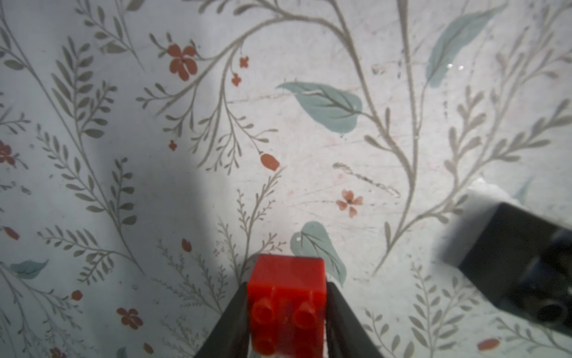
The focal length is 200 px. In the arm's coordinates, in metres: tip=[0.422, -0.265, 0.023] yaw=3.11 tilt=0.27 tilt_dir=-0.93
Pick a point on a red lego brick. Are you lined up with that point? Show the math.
Red lego brick: pixel (287, 297)
Where the gripper would land: (285, 291)
Gap right in the image ~ 0.003 m
Gap up in the image ~ 0.010 m, after correcting for the viewing angle (in raw pixels, the point is below the landing spot)
Image right, in the arm's axes = (cos(yaw), sin(yaw)) = (cos(3.11), sin(3.11)) = (-1.000, 0.032)
Image up, in the arm's axes = (-sin(yaw), cos(yaw)) = (-0.032, -1.000)
Move = gap right * image right + gap up * image up = 0.003 * (-1.000, 0.032) + 0.010 * (-0.032, -1.000) = (-0.003, -0.010) m
Goal = tip + move = (0.422, -0.265) + (-0.003, -0.010) = (0.419, -0.275) m
Distance to move = sqrt((-0.003)**2 + (-0.010)**2) = 0.010 m
Lined up (within 0.02 m)? 0.010 < 0.02, so yes
